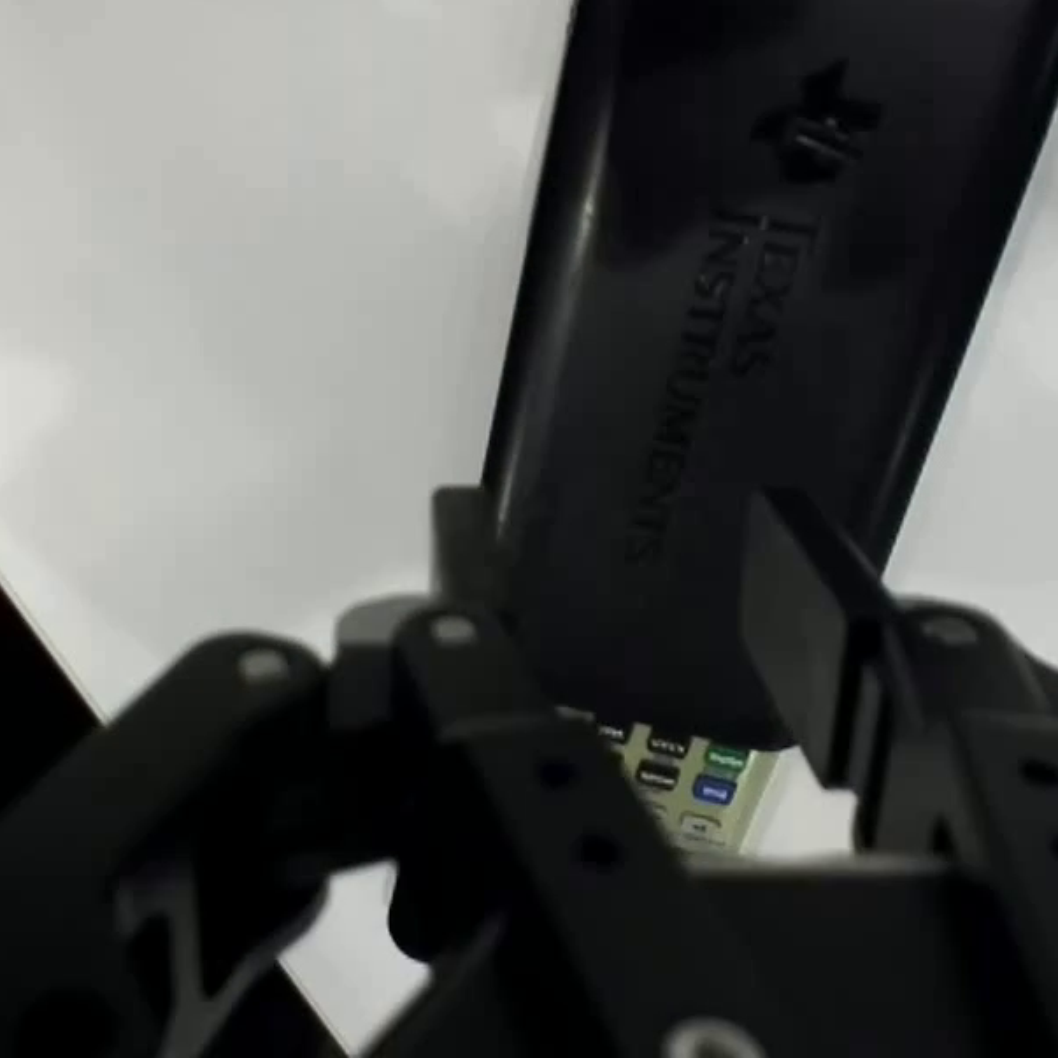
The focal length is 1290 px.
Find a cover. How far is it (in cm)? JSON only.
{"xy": [757, 286], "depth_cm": 25.2}
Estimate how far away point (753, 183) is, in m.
0.243
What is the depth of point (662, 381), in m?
0.266
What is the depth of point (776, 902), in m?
0.092
